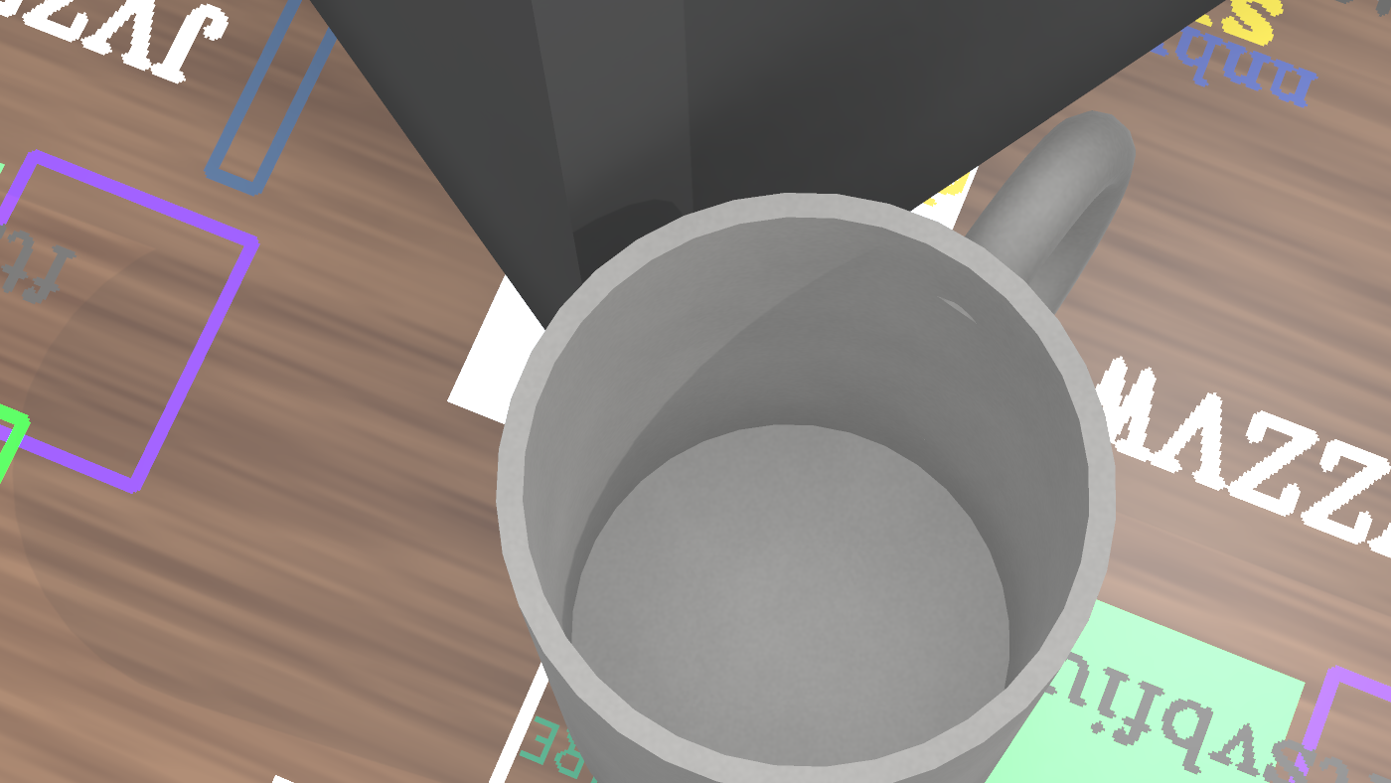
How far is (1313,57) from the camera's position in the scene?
411 millimetres

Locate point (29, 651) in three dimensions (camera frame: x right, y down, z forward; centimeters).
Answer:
(-9.8, 3.8, 38.8)

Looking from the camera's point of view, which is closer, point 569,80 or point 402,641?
point 569,80

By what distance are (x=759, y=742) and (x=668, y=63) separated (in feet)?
0.407

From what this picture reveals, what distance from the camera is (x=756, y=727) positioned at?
379 millimetres

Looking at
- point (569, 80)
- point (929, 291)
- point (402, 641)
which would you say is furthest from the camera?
point (402, 641)

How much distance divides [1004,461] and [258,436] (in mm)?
117

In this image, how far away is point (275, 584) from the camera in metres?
0.390

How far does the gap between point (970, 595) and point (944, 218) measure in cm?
6.0

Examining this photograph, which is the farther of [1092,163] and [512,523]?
[1092,163]

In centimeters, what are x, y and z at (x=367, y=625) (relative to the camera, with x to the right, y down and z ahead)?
(-4.8, 3.4, 38.8)

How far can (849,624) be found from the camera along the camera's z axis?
383 millimetres

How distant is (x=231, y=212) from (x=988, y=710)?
0.553 ft

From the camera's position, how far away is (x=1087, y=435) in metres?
0.297

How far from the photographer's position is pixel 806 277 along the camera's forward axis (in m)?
0.326

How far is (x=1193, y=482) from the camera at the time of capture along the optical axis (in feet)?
1.287

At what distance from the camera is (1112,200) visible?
1.145 ft

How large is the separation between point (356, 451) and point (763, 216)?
0.112 m

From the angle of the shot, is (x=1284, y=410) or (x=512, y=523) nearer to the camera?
(x=512, y=523)

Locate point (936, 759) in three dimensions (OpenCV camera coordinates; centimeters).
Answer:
(2.6, 4.0, 28.7)

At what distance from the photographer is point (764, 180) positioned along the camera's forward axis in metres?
0.347

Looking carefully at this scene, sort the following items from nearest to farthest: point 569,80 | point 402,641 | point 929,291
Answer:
point 569,80, point 929,291, point 402,641

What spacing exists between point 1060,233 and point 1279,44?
10.9cm
